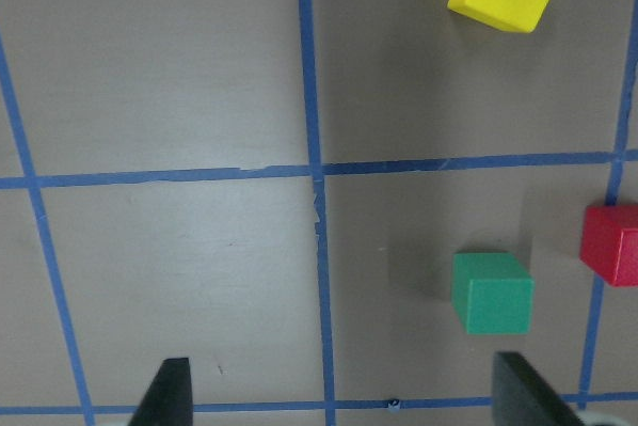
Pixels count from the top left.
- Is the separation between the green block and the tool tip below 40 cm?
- Yes.
